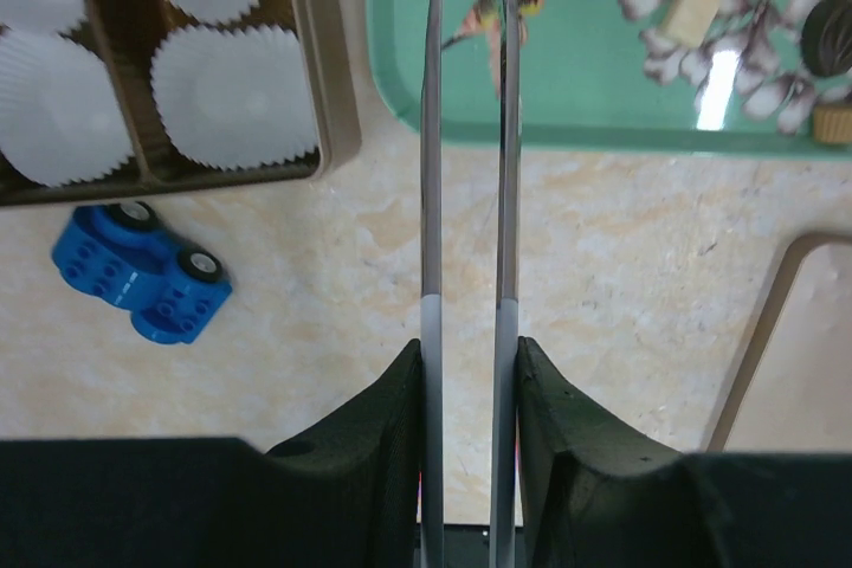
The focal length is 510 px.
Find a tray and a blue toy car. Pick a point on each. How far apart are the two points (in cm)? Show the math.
Tray: at (621, 94), depth ≈ 26.7 cm
Blue toy car: at (127, 263), depth ≈ 28.6 cm
Gap across the image ≈ 28.7 cm
Depth gap = 28.6 - 26.7 = 1.9 cm
Straight-line distance = √(gap across the image² + depth gap²) = √(28.7² + 1.9²) = 28.8 cm
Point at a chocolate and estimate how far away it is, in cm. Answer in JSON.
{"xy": [834, 30], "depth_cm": 23.7}
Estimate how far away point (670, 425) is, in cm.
35.2
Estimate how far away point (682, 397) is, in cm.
34.2
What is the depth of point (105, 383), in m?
0.37
